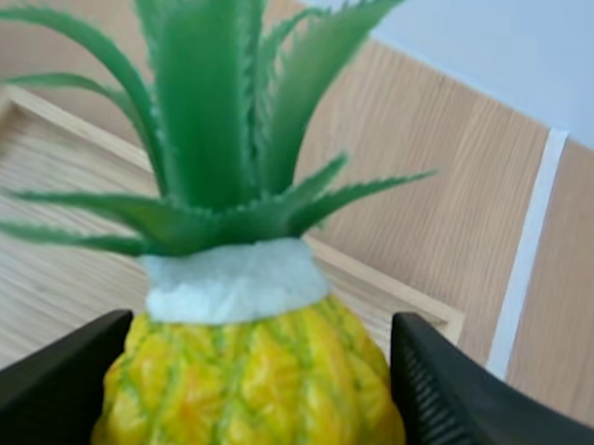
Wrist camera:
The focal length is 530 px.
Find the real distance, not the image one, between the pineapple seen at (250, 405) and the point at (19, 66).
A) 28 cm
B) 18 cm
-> A) 28 cm
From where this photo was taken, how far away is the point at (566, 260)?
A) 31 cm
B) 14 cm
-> A) 31 cm
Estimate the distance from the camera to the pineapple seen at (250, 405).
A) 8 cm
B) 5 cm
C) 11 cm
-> A) 8 cm
